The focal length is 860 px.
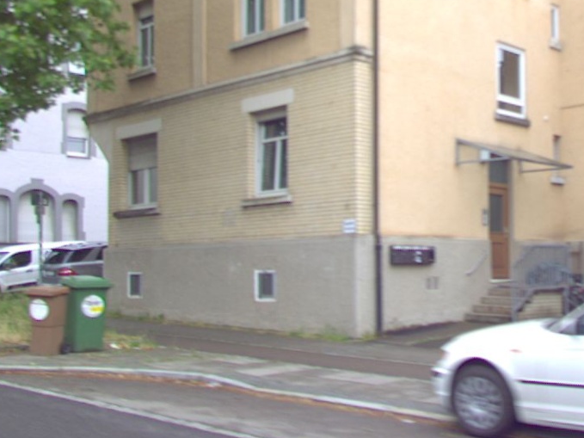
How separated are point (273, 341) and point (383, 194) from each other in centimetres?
337

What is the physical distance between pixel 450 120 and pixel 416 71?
53.0 inches

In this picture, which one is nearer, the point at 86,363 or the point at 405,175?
the point at 86,363

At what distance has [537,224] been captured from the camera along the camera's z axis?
19.6 m

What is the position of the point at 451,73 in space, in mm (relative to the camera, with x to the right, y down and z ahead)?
(3339, -2953, 17709)

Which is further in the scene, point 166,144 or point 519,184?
point 166,144

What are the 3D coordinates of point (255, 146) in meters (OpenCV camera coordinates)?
(-0.73, -1.48, 18.35)

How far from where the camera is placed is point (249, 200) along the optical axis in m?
18.2

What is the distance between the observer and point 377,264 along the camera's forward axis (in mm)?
15856

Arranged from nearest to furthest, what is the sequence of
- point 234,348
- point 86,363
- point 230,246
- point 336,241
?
point 86,363 < point 234,348 < point 336,241 < point 230,246

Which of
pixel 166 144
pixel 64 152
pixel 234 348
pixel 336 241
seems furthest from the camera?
pixel 64 152

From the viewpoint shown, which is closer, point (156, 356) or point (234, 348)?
point (156, 356)

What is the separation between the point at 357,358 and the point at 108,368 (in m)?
3.90

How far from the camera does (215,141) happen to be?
19108mm

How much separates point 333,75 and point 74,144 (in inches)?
1070

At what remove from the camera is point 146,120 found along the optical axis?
21.2 m

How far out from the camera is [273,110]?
58.7ft

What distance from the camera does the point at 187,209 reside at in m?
19.8

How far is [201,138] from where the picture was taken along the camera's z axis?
19.4 meters

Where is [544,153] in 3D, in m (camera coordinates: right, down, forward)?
(6.01, -1.54, 19.91)

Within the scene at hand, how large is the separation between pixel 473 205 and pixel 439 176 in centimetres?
124

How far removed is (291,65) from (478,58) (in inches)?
168

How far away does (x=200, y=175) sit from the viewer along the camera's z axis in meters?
19.5
